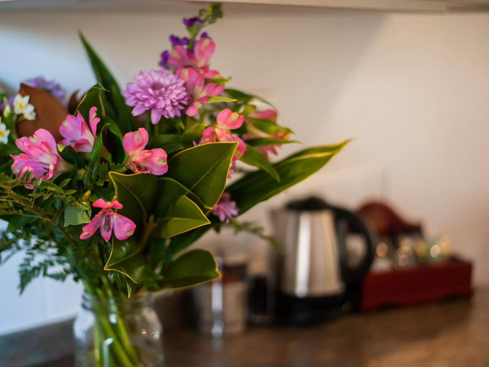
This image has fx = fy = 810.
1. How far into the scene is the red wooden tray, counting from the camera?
about 1.54 metres
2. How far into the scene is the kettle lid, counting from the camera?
about 1.45 metres
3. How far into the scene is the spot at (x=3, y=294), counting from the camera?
about 1.25 metres
